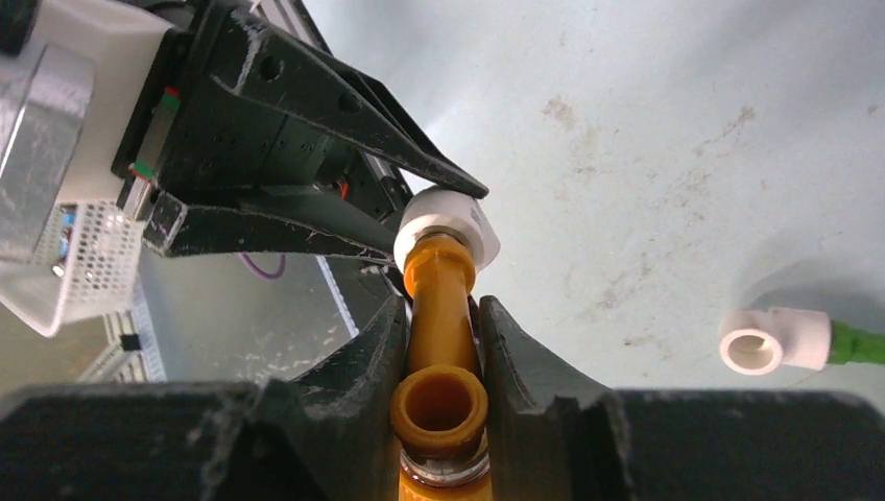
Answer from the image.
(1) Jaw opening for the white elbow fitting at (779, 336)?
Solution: I'd put it at 3.8 centimetres.
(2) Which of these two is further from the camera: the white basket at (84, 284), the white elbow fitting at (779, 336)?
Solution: The white basket sits farther back.
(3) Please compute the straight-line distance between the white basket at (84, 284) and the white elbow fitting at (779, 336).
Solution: Around 81.5 centimetres, point to point.
